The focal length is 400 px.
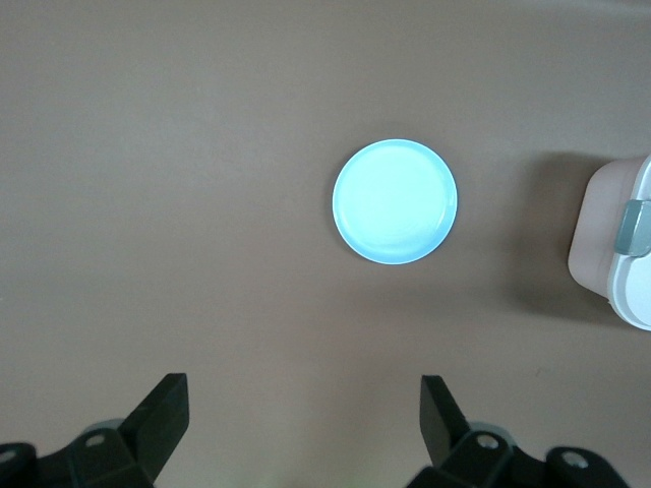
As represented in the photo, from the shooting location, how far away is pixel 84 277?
62.3 centimetres

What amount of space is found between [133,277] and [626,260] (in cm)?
68.3

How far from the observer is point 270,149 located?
0.59 m

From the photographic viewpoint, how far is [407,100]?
581mm

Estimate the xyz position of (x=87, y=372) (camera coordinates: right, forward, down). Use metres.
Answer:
(-0.400, 0.649, 0.207)

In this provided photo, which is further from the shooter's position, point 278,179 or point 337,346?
point 337,346

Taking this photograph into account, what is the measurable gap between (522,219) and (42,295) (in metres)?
0.77

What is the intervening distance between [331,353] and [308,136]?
1.128 ft

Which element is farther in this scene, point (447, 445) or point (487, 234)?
point (487, 234)

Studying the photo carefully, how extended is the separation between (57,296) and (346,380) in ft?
1.60

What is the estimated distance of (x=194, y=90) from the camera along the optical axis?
22.82 inches

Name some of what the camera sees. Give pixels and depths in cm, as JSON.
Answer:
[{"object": "box", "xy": [616, 244], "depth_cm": 46.8}, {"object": "blue plate", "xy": [394, 201], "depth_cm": 60.2}]

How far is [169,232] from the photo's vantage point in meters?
0.61

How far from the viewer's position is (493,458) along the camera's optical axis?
98mm

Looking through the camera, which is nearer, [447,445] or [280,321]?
[447,445]

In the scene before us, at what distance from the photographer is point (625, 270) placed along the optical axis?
466mm

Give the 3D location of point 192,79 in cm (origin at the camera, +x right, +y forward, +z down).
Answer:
(-20.0, 57.7, -24.8)

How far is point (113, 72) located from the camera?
1.888 ft
